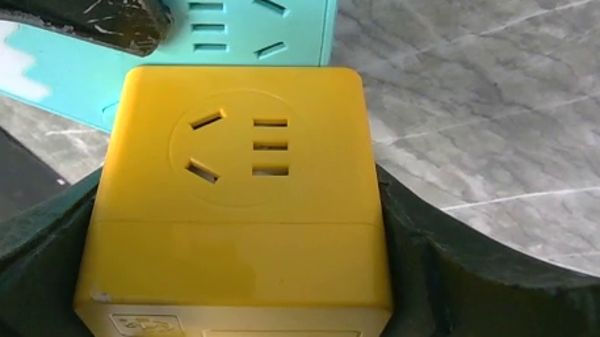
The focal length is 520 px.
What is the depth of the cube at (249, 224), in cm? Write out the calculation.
True size ≈ 5.7 cm
Opposite edges: (89, 223), (383, 226)
Size in the image = √((383 − 89)² + (226 − 223)²) = 294 px
Distance = focal length × true size / size in the image = 520 × 5.7 / 294 = 10.1 cm
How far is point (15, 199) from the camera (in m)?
0.40
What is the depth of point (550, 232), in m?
0.21
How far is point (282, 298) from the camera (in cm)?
9.1
